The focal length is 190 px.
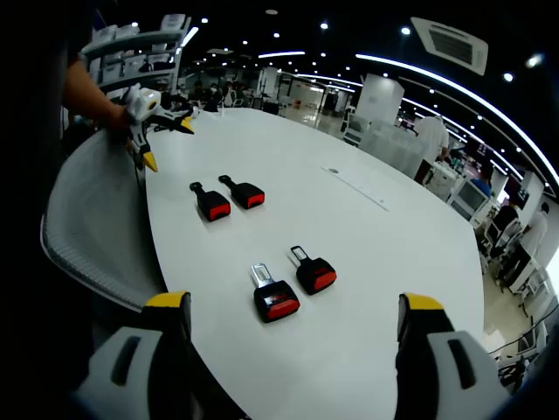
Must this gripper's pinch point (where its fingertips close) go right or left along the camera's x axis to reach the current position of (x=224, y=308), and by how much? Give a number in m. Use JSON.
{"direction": "left", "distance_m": 0.083}

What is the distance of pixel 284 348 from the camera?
0.584 ft

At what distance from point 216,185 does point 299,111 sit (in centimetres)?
581.2

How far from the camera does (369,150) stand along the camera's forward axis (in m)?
1.103

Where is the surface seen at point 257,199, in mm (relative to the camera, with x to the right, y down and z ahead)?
(-59, -33, 377)

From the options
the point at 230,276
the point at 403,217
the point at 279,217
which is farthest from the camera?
the point at 403,217

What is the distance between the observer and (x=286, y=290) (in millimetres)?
221

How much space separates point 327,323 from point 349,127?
10.594 feet

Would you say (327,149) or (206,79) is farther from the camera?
(206,79)

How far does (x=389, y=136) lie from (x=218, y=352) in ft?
4.345

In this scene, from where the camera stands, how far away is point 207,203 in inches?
12.51

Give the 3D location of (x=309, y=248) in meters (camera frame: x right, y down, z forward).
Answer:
(0.042, 0.060, 0.321)

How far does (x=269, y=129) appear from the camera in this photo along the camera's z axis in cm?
104.7

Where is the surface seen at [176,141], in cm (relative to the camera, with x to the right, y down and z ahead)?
(-48.0, -32.4, 66.6)

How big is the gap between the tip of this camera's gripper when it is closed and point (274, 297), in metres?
0.095

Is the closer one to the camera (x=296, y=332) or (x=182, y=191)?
(x=296, y=332)

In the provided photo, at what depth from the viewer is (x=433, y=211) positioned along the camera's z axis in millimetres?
592

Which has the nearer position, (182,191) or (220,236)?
(220,236)

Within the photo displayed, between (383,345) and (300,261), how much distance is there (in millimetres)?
188

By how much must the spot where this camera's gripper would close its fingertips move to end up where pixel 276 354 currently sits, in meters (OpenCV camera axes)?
(-0.015, 0.101, 0.045)

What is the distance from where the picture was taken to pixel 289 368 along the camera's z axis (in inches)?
6.21

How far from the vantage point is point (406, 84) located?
353.6 cm

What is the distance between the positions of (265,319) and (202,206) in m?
0.236

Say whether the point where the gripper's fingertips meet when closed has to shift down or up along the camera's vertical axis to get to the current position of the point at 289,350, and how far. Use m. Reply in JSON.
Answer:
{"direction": "down", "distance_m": 0.099}

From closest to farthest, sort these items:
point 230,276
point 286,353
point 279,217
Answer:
point 286,353 < point 230,276 < point 279,217

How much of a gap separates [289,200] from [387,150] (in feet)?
3.162

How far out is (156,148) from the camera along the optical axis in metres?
0.583
